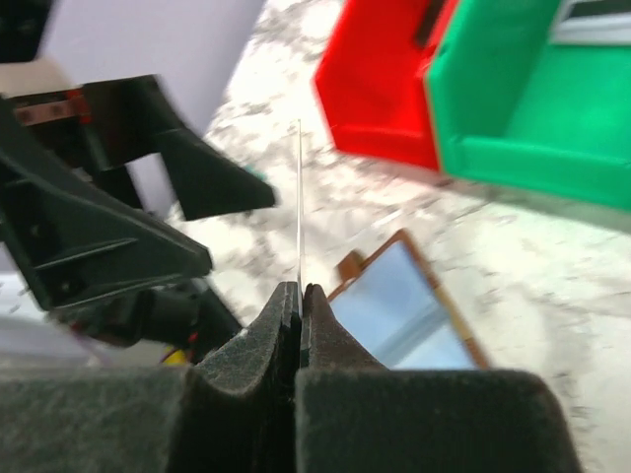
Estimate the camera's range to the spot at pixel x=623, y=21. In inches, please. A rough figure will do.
Approx. 9 in.
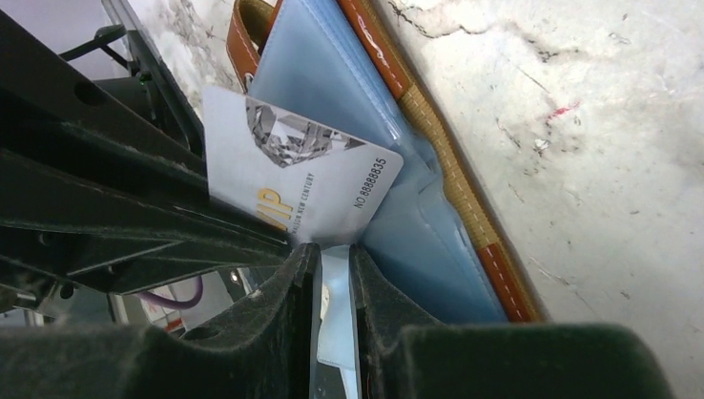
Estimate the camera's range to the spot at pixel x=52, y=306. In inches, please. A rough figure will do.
Approx. 6 in.
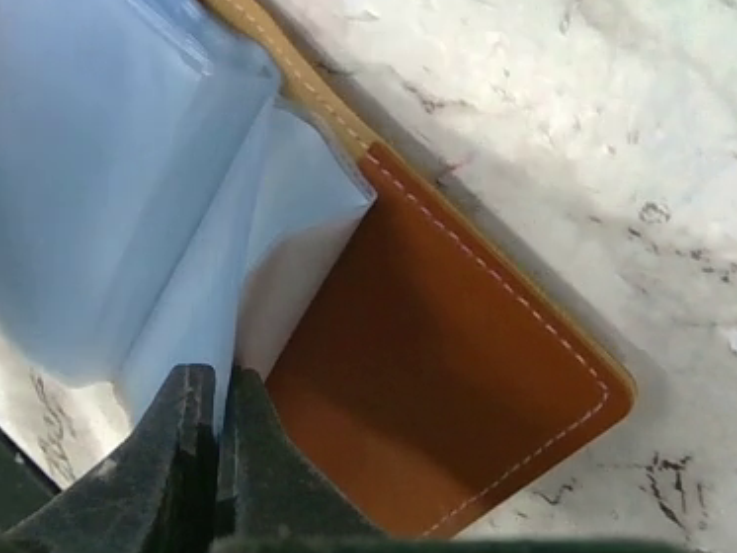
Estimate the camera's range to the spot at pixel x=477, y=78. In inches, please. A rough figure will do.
Approx. 6 in.
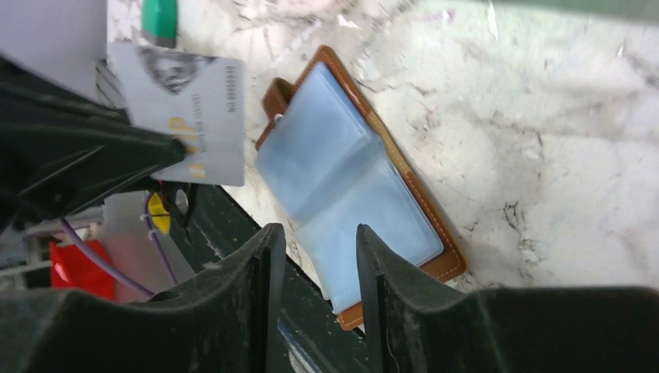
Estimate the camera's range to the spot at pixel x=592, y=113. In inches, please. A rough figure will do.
Approx. 5 in.
